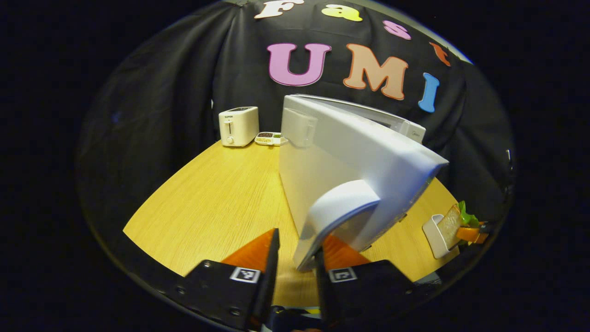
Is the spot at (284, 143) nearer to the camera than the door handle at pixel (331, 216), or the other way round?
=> The door handle at pixel (331, 216)
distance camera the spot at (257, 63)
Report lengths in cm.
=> 52.9 cm
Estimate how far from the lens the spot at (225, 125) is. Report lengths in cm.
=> 48.4 cm
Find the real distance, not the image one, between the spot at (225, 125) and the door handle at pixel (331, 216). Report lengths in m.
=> 0.538 m
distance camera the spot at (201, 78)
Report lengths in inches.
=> 19.1 in
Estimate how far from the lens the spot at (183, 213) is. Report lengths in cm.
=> 23.5 cm
